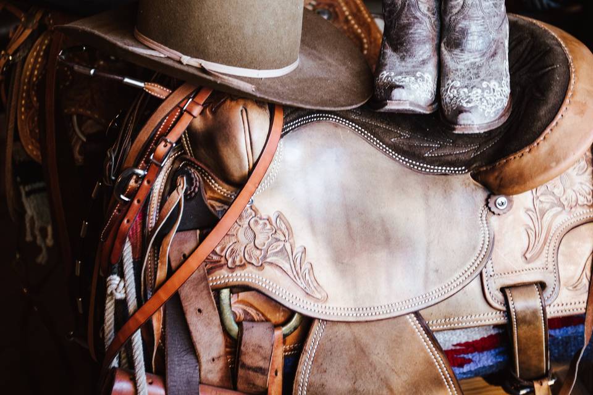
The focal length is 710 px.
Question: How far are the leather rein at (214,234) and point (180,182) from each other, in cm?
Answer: 7.0 cm

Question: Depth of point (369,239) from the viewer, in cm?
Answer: 82.0 cm

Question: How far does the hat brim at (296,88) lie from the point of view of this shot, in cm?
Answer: 80.3 cm

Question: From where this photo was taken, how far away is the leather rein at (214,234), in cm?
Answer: 76.7 cm

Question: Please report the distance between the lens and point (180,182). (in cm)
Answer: 78.2 cm

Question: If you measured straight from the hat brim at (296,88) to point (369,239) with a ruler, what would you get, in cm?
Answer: 19.2 cm

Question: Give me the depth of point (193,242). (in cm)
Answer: 78.0 cm

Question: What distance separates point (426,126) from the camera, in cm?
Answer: 85.8 cm

